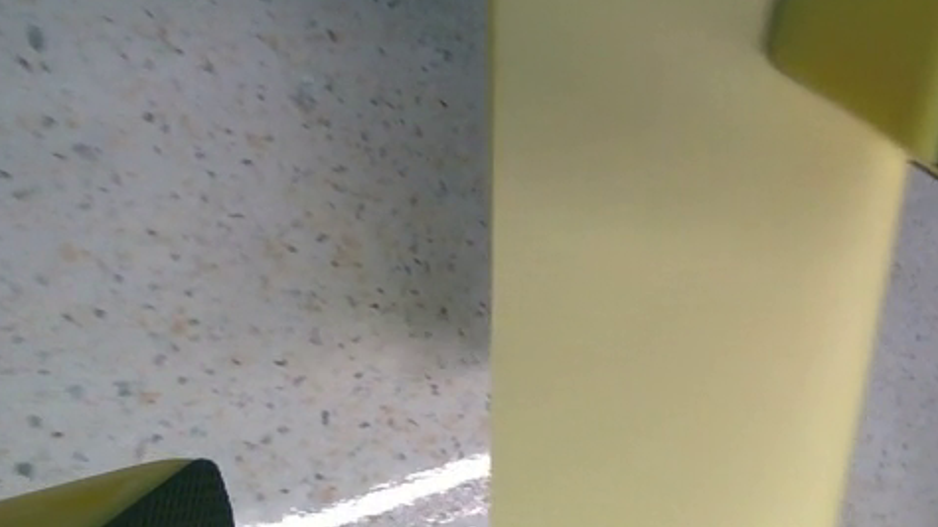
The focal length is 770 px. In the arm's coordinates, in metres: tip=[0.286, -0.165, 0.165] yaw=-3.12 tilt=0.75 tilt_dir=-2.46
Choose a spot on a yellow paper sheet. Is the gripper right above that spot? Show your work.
Yellow paper sheet: pixel (694, 214)
Going straight down, the gripper lands at: (275, 319)
Offset right in the image: about 0.057 m
Offset up in the image: about 0.033 m
Image right, in the arm's axes = (cos(yaw), sin(yaw)) = (cos(-3.12), sin(-3.12)) = (-1.000, -0.022)
Image up, in the arm's axes = (-sin(yaw), cos(yaw)) = (0.022, -1.000)
Move = offset right * image right + offset up * image up = 0.057 * (-1.000, -0.022) + 0.033 * (0.022, -1.000) = (-0.056, -0.034) m
New position = tip + move = (0.286, -0.165) + (-0.056, -0.034) = (0.230, -0.199) m
Length of the move = sqrt((-0.056)^2 + (-0.034)^2) = 0.066 m
Lined up (within 0.02 m)? 0.066 >= 0.02, so no
